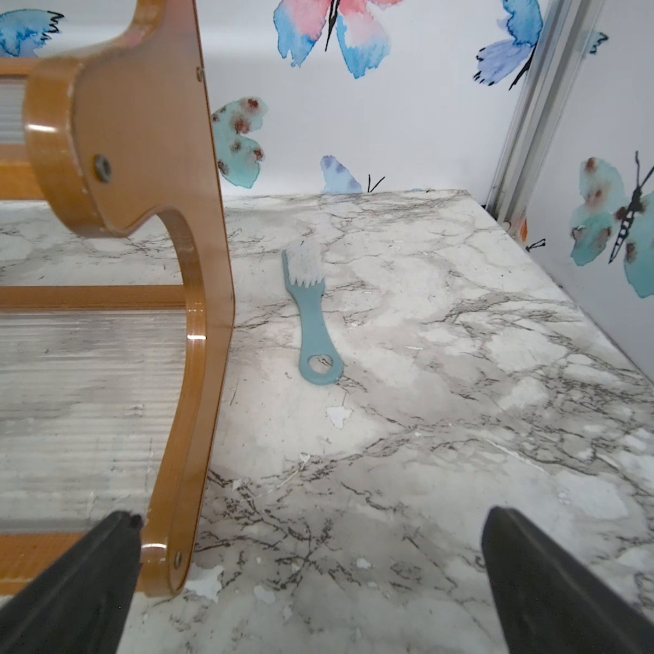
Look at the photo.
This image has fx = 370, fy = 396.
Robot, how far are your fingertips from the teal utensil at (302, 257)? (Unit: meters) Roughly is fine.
0.26m.

